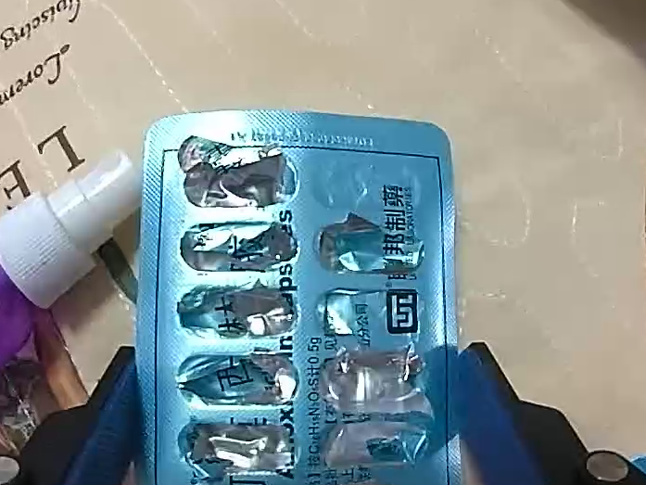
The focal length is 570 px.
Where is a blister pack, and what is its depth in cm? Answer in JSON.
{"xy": [297, 333], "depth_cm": 10.9}
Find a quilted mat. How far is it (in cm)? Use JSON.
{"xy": [399, 27], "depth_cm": 14.3}
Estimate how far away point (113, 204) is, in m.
0.119
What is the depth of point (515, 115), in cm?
13.6
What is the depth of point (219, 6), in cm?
14.6
